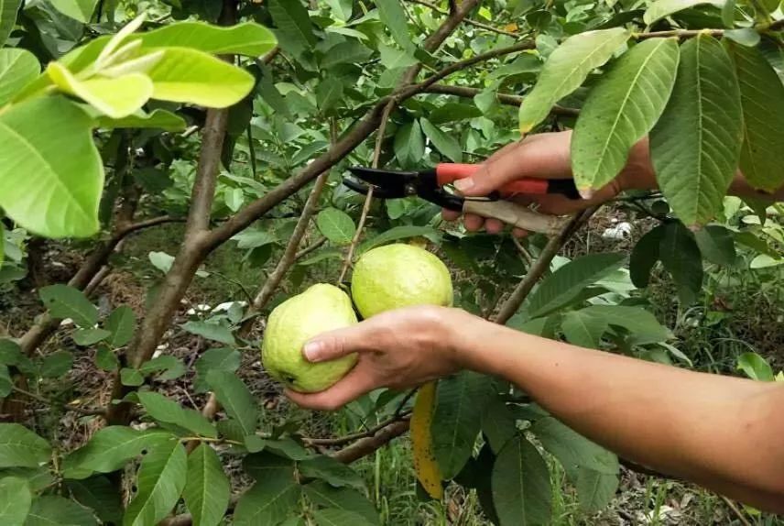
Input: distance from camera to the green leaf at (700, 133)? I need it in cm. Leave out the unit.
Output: 75.8
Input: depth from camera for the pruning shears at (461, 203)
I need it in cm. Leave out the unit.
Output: 105.0
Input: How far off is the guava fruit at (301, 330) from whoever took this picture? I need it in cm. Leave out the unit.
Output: 92.5
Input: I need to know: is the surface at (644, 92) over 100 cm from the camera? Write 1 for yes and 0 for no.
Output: 0
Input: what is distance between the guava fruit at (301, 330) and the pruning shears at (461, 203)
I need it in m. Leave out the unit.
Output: 0.211
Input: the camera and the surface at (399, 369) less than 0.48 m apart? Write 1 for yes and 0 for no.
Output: 0
